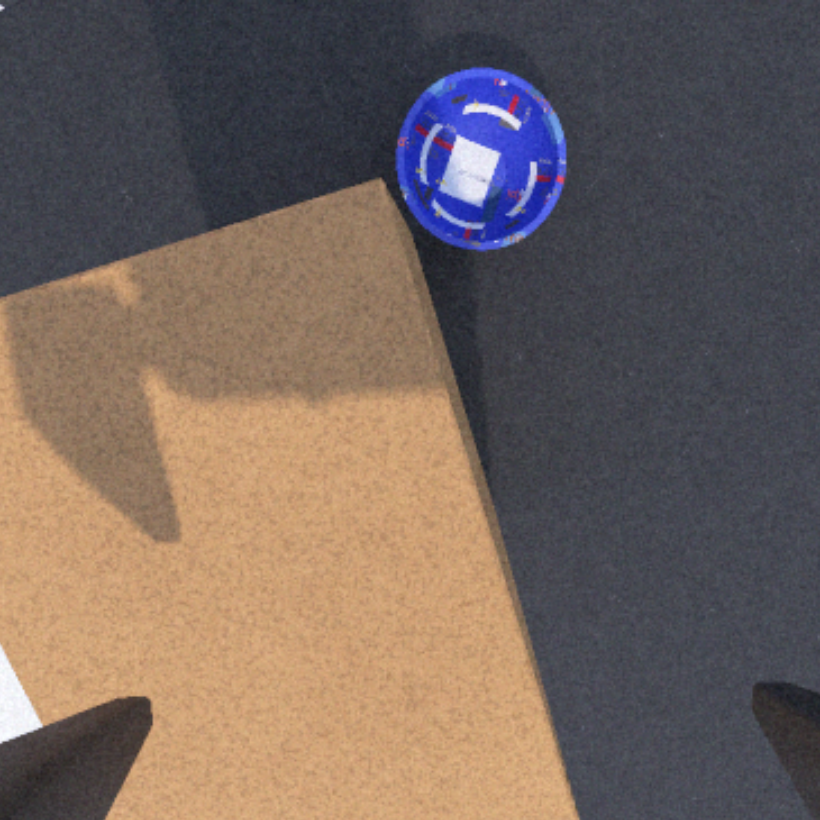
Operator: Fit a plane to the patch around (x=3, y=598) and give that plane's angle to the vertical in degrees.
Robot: 90°
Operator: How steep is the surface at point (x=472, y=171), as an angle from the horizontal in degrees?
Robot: 0°
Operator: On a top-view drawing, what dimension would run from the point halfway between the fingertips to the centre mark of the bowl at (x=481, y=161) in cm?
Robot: 12 centimetres
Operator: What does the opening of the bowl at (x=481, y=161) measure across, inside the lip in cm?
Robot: 7 centimetres
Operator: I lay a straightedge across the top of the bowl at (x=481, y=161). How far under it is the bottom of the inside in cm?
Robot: 3 centimetres
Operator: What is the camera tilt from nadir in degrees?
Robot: 12°
